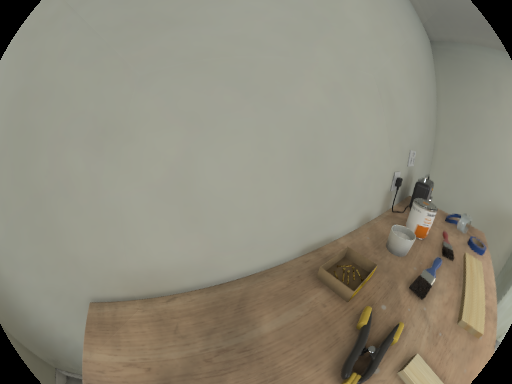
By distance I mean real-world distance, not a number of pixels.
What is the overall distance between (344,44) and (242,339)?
0.603m

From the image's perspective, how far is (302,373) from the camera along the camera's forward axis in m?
0.141

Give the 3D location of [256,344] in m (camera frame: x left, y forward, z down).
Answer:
(-0.001, 0.193, 0.233)

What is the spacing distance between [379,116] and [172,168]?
1.761ft

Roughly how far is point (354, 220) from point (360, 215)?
36 mm

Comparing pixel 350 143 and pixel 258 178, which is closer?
pixel 258 178

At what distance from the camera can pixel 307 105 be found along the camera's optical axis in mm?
267

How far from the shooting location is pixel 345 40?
0.249m

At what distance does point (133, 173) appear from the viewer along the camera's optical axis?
18.5 cm

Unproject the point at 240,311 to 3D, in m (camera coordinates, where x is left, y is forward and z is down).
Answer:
(0.027, 0.253, 0.209)

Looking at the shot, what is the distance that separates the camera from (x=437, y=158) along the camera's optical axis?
1.076m

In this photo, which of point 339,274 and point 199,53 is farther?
point 339,274

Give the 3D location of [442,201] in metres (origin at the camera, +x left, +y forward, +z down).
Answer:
(-1.977, 1.068, 0.101)

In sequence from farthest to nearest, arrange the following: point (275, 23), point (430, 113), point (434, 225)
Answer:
1. point (430, 113)
2. point (434, 225)
3. point (275, 23)

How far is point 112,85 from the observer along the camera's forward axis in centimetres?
13.2

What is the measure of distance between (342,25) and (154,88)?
1.378ft

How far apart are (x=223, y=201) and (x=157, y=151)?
121mm

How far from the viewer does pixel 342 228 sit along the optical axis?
1.506 feet

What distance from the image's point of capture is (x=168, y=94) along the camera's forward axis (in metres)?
0.172

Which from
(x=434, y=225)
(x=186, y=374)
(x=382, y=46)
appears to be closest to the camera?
(x=186, y=374)

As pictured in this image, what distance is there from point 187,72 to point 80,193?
0.717ft

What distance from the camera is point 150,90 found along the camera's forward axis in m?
0.160

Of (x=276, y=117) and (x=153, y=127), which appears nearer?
(x=153, y=127)
